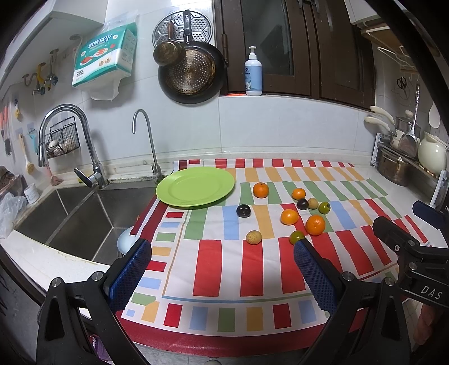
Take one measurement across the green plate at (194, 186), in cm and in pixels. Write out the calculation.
Real span ~ 21.8 cm
Edges: (156, 192), (234, 180)
Span in the image = sqrt((234 - 156)**2 + (192 - 180)**2) = 79 px
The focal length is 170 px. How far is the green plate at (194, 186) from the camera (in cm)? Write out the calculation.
Depth = focal length * real span / span in the image = 170 * 21.8 / 79 = 46.9 cm
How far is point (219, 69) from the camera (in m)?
0.440
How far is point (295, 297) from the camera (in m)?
0.199
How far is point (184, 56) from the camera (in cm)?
40.1
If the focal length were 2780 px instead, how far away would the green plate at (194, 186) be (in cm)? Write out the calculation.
Depth = focal length * real span / span in the image = 2780 * 21.8 / 79 = 767.1 cm
